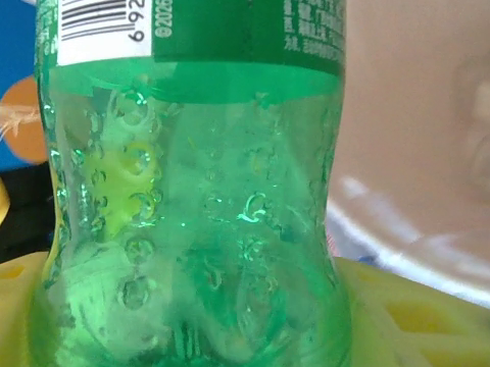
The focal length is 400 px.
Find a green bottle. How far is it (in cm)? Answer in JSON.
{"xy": [191, 42], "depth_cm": 6.7}
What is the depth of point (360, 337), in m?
0.060
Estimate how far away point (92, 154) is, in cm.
7.3
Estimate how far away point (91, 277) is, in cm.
6.7
